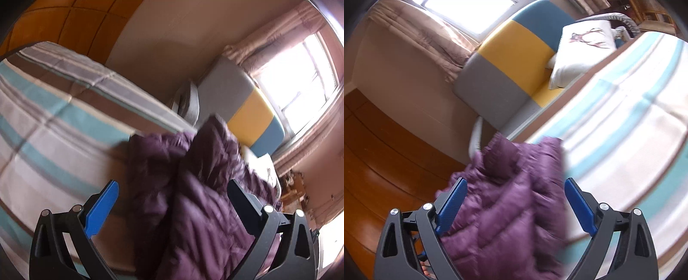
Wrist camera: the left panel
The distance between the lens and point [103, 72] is 286 mm.
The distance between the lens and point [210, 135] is 174 mm.
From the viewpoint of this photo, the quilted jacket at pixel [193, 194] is 138 mm away.
